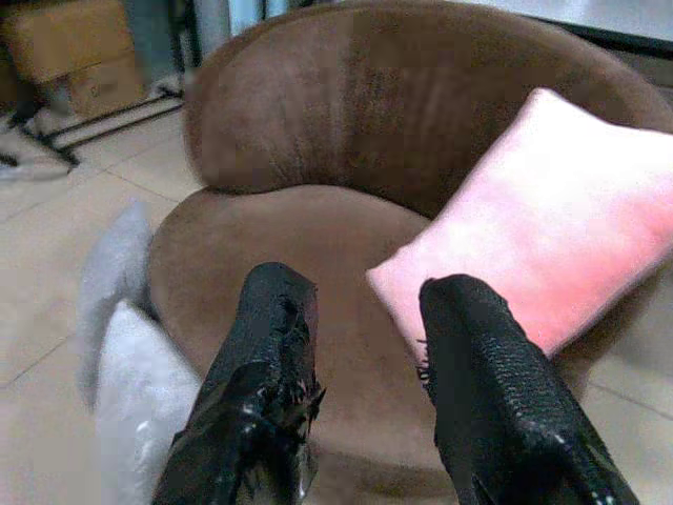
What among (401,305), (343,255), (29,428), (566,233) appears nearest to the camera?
(566,233)

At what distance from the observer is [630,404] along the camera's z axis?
0.99 metres

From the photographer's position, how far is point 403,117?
0.81 metres

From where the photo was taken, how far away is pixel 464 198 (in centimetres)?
57.8

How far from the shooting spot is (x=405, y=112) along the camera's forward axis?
81.0 cm

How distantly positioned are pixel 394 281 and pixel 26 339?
948 mm

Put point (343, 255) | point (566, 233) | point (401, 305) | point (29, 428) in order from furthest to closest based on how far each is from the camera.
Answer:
point (29, 428) > point (343, 255) > point (401, 305) > point (566, 233)

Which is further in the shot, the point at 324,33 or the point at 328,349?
the point at 324,33

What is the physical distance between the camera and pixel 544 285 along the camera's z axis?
45.7 centimetres

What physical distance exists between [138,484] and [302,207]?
0.52 m

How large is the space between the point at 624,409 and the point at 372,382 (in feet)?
2.53

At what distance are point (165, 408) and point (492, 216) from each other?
458mm

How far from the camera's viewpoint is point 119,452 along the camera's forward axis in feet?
1.72

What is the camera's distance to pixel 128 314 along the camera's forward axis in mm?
663

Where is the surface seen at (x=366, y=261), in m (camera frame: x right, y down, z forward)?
(0.048, 0.020, 0.721)

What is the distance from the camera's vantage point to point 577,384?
0.58m

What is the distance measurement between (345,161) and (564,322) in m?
0.56

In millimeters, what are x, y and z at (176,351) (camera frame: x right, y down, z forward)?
(-241, 153, 634)

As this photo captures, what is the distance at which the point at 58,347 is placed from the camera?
1.01 metres

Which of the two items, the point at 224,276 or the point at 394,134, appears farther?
the point at 394,134

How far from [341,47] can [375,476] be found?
0.73 metres

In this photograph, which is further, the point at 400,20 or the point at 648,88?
the point at 400,20

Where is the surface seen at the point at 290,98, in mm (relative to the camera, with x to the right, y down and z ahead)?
(-92, -294, 827)
